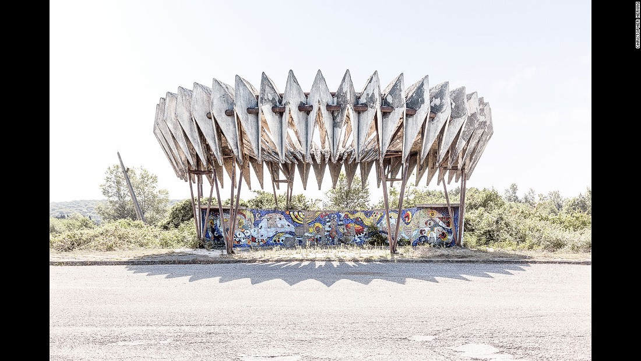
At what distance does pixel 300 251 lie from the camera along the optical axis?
67.9 feet

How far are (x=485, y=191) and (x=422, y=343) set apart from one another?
122ft

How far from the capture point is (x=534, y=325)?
5.87m

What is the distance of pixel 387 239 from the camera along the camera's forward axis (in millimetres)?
26234

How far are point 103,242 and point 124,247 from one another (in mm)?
1211

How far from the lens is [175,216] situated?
37500 mm

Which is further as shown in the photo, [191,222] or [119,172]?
[119,172]

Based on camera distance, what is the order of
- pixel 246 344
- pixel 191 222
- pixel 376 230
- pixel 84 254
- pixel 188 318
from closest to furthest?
pixel 246 344 → pixel 188 318 → pixel 84 254 → pixel 376 230 → pixel 191 222

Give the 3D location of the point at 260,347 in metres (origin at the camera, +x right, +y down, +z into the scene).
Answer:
(-0.77, 2.16, 4.88)

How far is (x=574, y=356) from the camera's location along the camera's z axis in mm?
4523

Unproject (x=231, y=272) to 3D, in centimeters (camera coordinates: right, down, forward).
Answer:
(-285, 294, 1210)

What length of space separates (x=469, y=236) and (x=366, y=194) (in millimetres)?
28818

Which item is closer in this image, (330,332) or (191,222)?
(330,332)

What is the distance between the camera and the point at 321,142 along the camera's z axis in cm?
2239

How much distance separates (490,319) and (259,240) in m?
21.2

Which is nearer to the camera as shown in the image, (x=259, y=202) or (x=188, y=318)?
(x=188, y=318)

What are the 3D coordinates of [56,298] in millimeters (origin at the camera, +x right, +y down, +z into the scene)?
(-5734, 2554, 8180)

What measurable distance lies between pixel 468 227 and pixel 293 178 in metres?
13.3

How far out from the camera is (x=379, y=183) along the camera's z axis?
25891 mm

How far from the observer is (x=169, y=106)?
1653cm

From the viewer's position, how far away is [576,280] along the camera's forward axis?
9.96 m

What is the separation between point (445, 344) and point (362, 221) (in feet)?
73.0

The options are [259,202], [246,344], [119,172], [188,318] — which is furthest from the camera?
[119,172]
